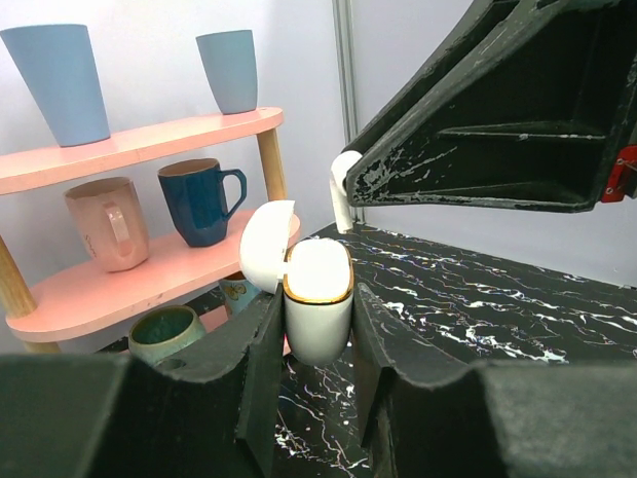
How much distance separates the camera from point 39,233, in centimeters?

Roughly 59.8 cm.

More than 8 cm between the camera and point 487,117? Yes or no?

Yes.

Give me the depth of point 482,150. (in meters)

Roughly 0.131 m.

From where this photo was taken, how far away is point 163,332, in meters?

Roughly 0.578 m.

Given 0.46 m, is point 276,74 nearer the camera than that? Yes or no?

No.

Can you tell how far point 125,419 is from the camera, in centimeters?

Roughly 3.3 cm.

